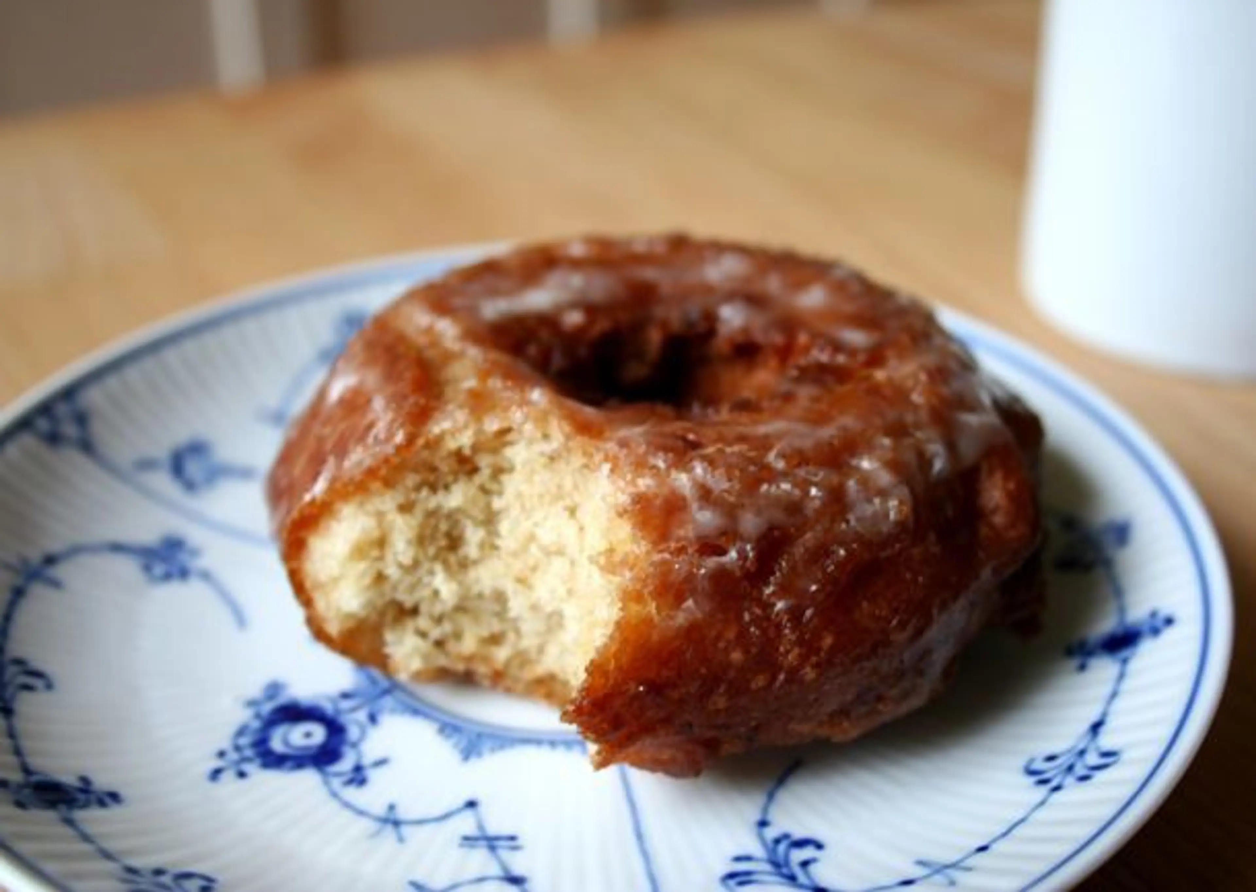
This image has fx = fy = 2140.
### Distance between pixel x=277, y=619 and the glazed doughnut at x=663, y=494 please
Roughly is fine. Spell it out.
Fifty-nine millimetres

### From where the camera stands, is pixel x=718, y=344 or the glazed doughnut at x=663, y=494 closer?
The glazed doughnut at x=663, y=494

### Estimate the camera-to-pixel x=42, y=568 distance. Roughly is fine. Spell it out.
Two hundred sixty-three millimetres

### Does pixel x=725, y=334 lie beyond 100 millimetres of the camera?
Yes

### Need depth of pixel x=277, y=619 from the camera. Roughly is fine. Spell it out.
Two hundred sixty-four millimetres

